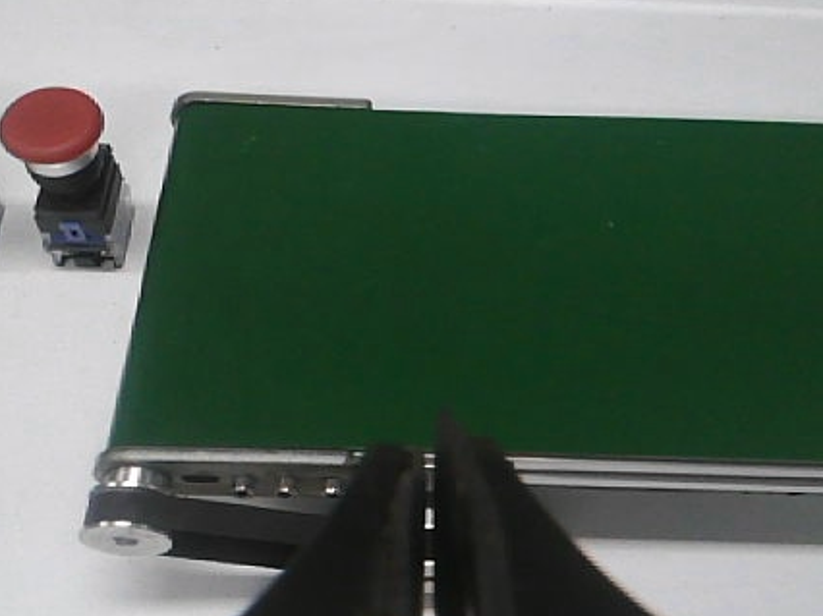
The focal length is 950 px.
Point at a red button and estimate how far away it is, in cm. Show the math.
Position in the image: (53, 124)
Opposite edges: (0, 125), (103, 125)
Apparent size = 103 - 0 = 103 px
Physical size ~ 3.7 cm
Depth = focal length * physical size / apparent size = 950 * 3.7 / 103 = 34.1 cm
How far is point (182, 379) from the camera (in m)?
0.32
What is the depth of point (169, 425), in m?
0.30
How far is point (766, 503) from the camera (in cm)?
37.7
